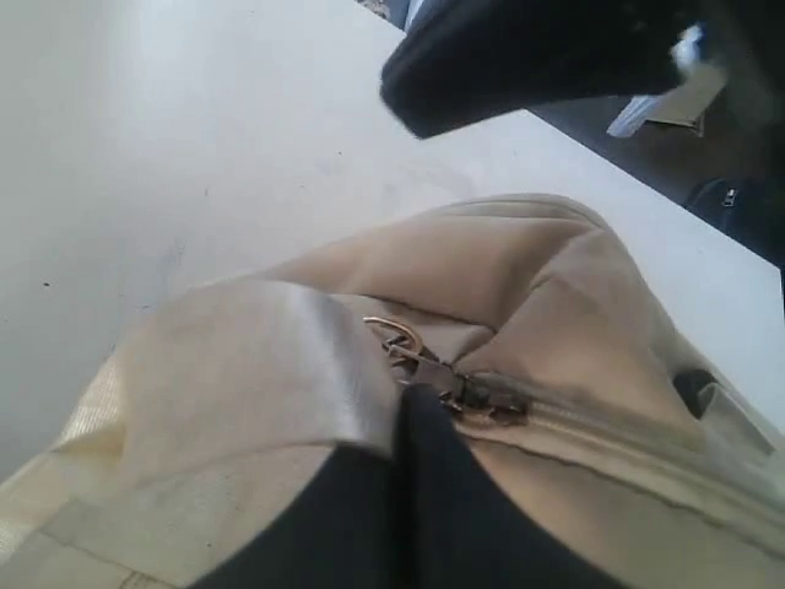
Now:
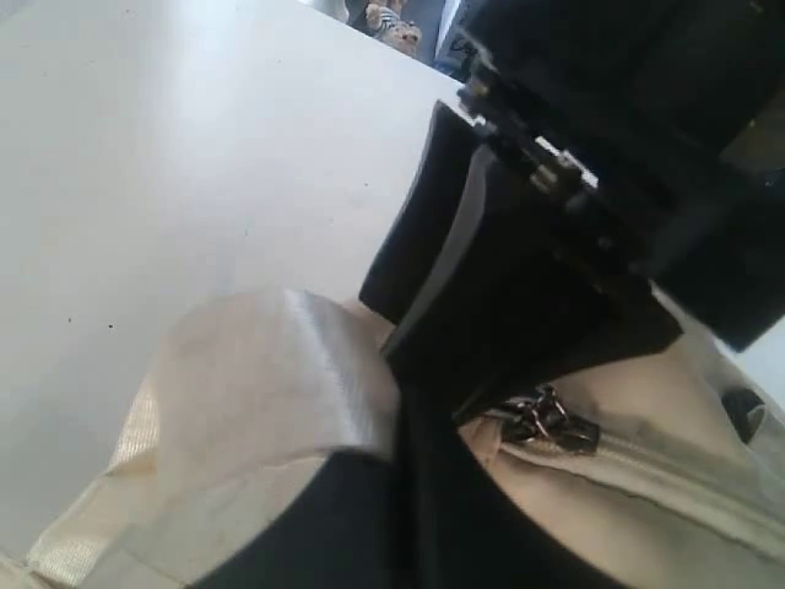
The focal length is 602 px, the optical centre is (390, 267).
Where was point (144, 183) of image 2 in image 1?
[91, 129]
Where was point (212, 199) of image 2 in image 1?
[169, 153]
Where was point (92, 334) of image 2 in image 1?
[23, 293]
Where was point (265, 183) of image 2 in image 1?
[229, 141]
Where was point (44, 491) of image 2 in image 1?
out of view
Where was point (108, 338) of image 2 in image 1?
[42, 298]
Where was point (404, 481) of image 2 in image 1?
on the gripper
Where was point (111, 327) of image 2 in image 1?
[45, 286]
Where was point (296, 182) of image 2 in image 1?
[263, 143]
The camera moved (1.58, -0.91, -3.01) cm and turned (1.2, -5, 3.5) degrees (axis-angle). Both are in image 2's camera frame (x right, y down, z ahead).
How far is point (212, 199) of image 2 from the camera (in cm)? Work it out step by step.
In image 1: (169, 153)
Lens distortion: small
Without the rotation = (169, 153) rotated by (-1.2, 5, -3.5) degrees = (222, 181)
Shift in y = 181 - 199 = -18 px
Pixels from centre = 181 - 267 = -86 px
Depth = (focal length * move down - pixels from centre * move ahead) / shift = (602 * (-0.91) - (-86) * (-3.01)) / (-18) = (-547.82 - 258.86) / (-18) = -806.68 / (-18) = 44.8 cm
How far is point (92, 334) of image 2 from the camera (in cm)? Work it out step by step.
In image 1: (23, 293)
Lens distortion: small
Without the rotation = (23, 293) rotated by (-1.2, 5, -3.5) degrees = (94, 324)
Shift in y = 324 - 334 = -10 px
Pixels from centre = 324 - 267 = 57 px
Depth = (focal length * move down - pixels from centre * move ahead) / shift = (602 * (-0.91) - 57 * (-3.01)) / (-10) = (-547.82 - (-171.57)) / (-10) = -376.25 / (-10) = 37.6 cm
